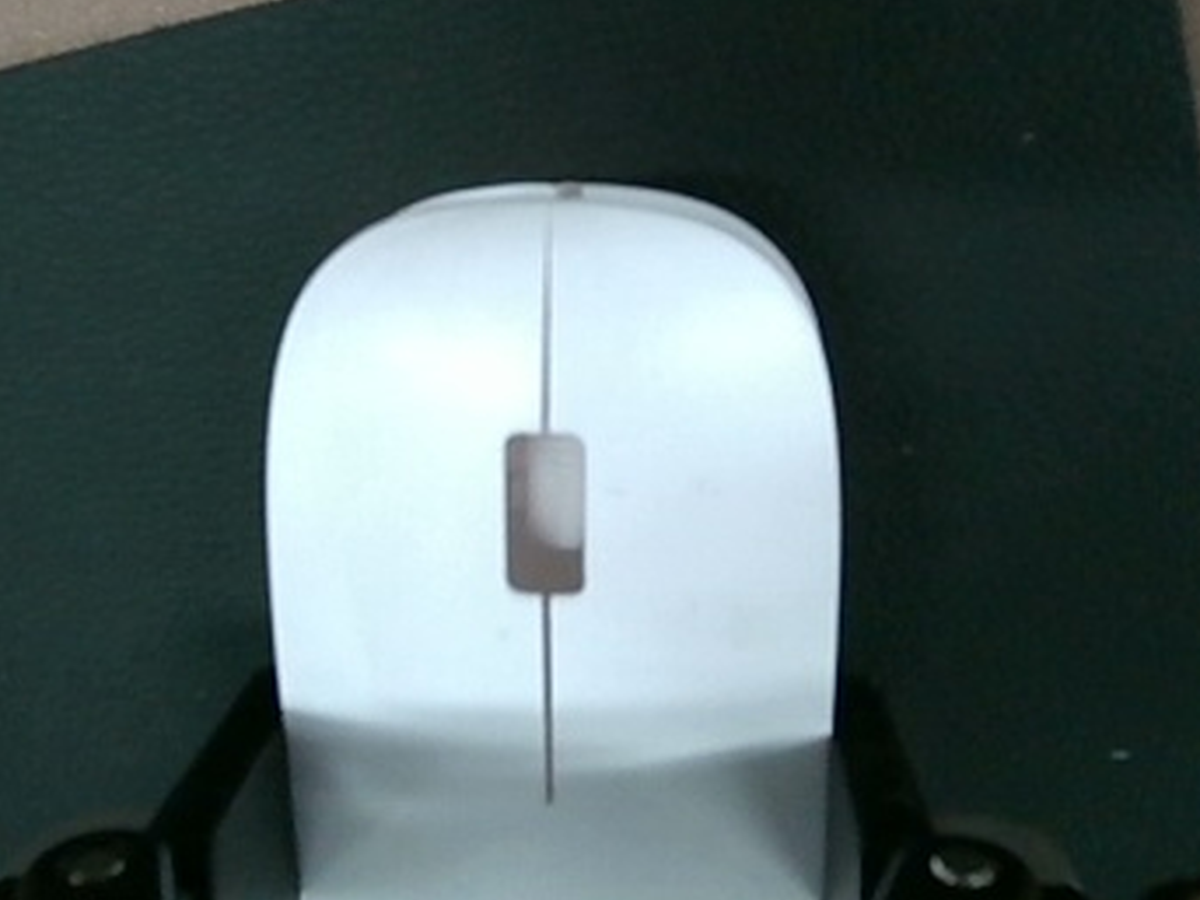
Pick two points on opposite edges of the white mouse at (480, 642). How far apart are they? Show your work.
Physical span ≈ 5.3 cm
Endpoints: (274, 642), (834, 642)
Span in the image = 834 − 274 = 560 px
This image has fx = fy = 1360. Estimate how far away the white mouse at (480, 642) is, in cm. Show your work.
Distance = focal length × physical span / span in the image = 1360 × 5.3 / 560 = 12.9 cm
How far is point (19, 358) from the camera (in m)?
0.155
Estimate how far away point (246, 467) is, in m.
0.157
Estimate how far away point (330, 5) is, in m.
0.147
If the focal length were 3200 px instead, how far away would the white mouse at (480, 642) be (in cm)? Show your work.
Distance = focal length × physical span / span in the image = 3200 × 5.3 / 560 = 30.3 cm
